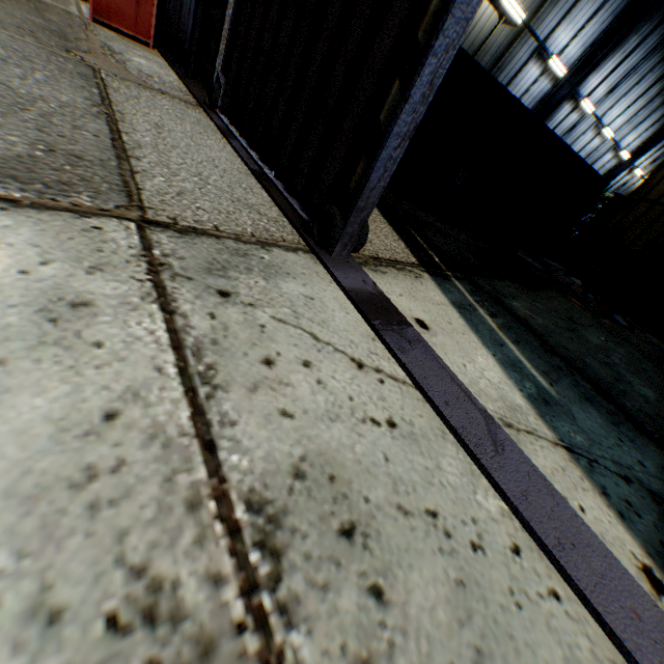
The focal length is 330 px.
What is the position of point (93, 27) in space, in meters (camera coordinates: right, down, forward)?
(-4.95, -6.33, 6.90)

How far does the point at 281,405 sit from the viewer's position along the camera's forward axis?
5.67ft

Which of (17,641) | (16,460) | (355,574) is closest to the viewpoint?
(17,641)

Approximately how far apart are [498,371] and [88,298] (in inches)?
125

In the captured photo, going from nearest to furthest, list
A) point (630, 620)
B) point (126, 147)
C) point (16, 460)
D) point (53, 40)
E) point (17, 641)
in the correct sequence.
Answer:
point (17, 641)
point (16, 460)
point (630, 620)
point (126, 147)
point (53, 40)

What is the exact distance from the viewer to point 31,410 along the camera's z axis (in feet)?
3.99

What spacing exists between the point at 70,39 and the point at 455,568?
27.6 feet

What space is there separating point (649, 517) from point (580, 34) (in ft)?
68.2

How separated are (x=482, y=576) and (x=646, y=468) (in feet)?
8.45

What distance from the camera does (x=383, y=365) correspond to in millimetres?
2383

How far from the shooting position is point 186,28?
747 cm

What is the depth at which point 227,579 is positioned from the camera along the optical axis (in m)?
1.10

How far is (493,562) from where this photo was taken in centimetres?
158

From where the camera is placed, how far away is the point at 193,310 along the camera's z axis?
6.45 ft

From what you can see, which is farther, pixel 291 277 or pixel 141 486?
pixel 291 277

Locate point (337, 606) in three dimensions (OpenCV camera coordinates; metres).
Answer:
(0.02, 0.97, 1.17)

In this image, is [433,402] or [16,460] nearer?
[16,460]

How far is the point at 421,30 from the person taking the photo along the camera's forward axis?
2453 mm

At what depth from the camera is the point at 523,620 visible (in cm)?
143

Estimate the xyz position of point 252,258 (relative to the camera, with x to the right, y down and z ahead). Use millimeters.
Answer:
(-647, -596, 2705)

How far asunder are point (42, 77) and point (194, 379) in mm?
4434

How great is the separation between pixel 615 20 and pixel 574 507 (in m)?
22.3

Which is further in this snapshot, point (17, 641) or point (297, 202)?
point (297, 202)
